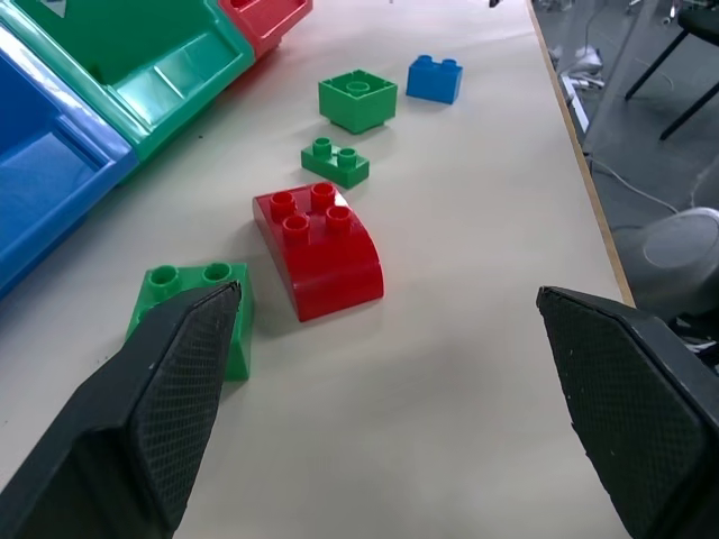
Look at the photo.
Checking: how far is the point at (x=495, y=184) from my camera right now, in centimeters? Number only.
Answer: 20.7
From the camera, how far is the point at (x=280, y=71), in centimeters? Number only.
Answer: 30.4
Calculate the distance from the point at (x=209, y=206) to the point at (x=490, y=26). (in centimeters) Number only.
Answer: 32.2
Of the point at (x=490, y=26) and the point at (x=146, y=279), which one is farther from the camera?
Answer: point at (x=490, y=26)
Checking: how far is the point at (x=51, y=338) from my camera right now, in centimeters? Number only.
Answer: 14.0
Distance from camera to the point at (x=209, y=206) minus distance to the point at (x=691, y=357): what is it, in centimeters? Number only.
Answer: 12.7
